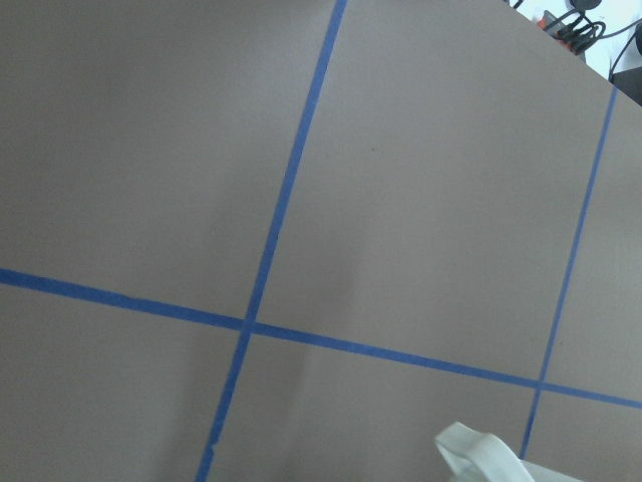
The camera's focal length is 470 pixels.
camera-to-spot at pixel <30, 344> distance	12.5 inches.
measured depth of the spot at pixel <557, 338>	22.8 inches.
the spot at pixel <502, 32> to the spot at pixel <47, 351> straight line	20.6 inches.
nearer item, the spot at pixel <435, 375> vs the spot at pixel <216, 311>	The spot at pixel <216, 311>.
camera range to the spot at pixel <47, 351>	12.7 inches.
